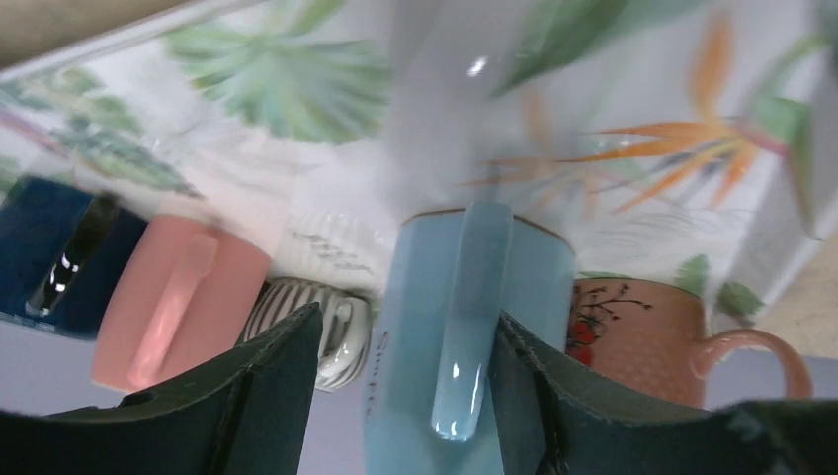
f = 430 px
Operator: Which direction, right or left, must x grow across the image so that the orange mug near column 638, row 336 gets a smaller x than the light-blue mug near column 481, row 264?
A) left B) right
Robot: A
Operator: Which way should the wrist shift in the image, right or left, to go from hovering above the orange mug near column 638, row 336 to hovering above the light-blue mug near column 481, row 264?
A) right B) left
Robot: B
